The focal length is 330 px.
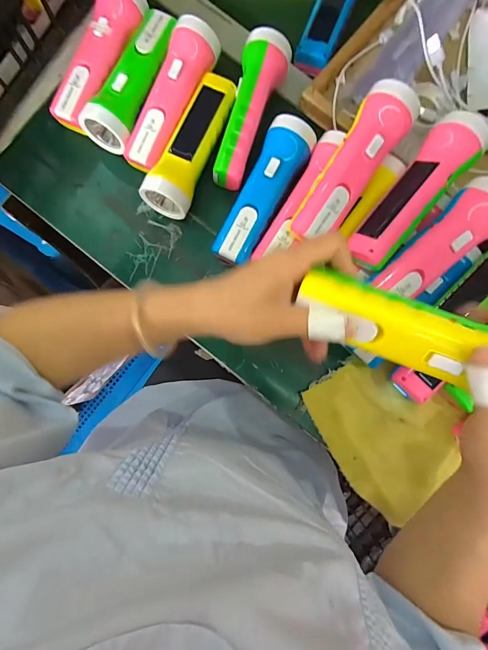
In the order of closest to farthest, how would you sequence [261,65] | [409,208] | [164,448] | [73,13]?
[164,448] → [409,208] → [261,65] → [73,13]

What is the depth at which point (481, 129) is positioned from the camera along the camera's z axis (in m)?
0.305

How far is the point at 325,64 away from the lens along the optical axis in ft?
1.274

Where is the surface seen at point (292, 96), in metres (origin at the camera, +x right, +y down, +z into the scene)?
(0.059, -0.278, 0.405)

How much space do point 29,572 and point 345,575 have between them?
0.202 m

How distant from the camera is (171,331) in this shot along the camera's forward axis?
0.805 ft

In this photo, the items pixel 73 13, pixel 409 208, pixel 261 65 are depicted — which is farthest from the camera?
pixel 73 13

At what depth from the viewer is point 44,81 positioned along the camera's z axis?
1.302 feet

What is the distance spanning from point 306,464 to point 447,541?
0.621ft

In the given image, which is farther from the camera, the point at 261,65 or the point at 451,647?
the point at 261,65

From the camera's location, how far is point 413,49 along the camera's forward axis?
1.235ft

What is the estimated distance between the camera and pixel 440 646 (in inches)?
9.97

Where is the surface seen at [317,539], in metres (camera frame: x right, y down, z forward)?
(0.055, 0.160, 0.249)

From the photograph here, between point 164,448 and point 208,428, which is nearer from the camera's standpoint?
point 164,448

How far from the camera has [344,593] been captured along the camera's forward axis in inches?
8.55

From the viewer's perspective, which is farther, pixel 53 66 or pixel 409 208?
pixel 53 66

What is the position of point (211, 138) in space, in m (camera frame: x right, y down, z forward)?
(-0.035, -0.206, 0.366)

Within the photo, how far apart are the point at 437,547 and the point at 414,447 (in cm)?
11.2

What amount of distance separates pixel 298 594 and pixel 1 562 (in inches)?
5.65

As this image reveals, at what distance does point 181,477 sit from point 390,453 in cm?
24.8

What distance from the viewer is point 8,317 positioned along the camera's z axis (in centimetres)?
27.7

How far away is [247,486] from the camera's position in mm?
259

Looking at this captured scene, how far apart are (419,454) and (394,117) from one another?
342mm
